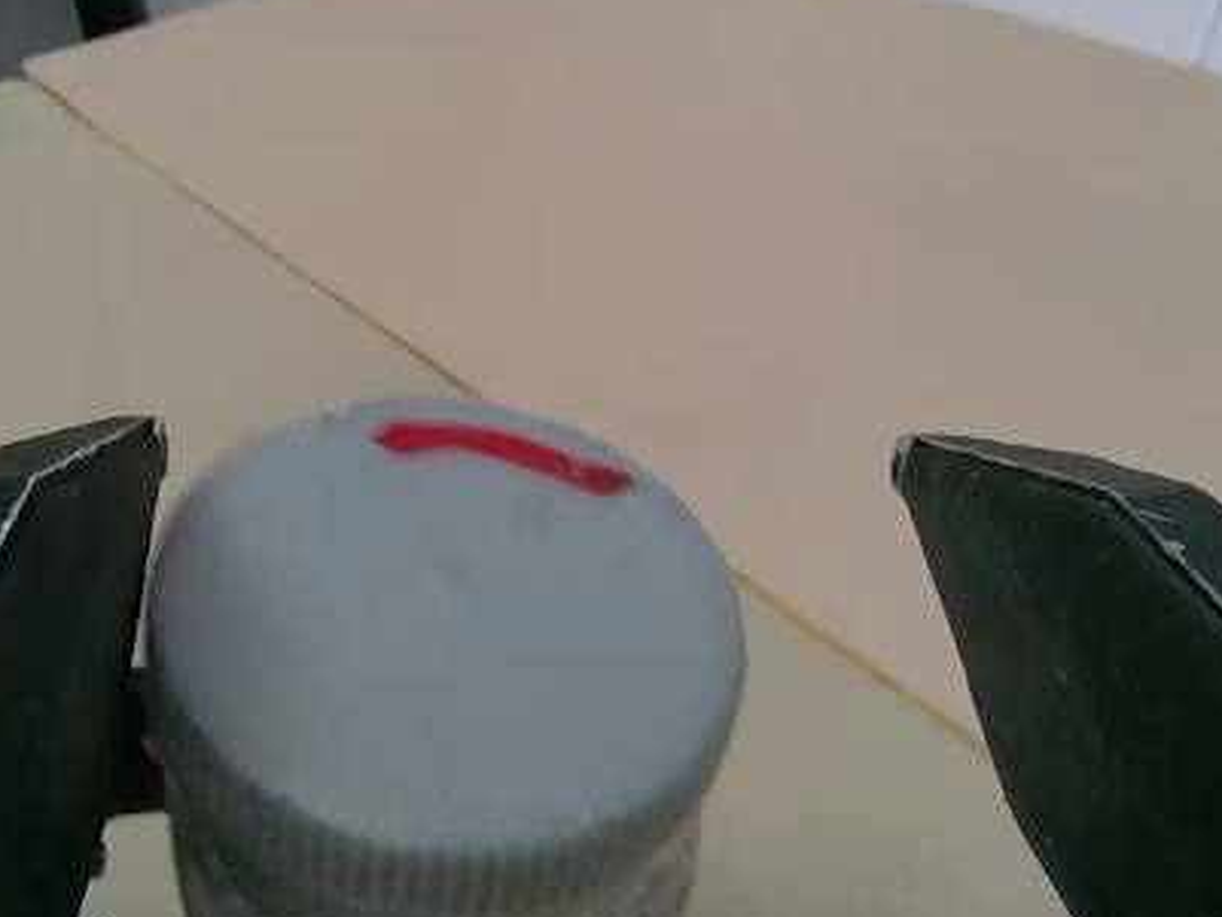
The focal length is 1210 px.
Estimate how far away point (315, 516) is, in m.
0.10
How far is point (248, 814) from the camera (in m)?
0.08
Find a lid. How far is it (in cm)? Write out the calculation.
Location: (443, 607)
Edge pixels: (153, 658), (742, 658)
Size in pixels = 742 - 153 = 589 px
Physical size ≈ 4.3 cm
Distance = focal length × physical size / size in pixels = 1210 × 4.3 / 589 = 8.8 cm
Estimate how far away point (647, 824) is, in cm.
7.9
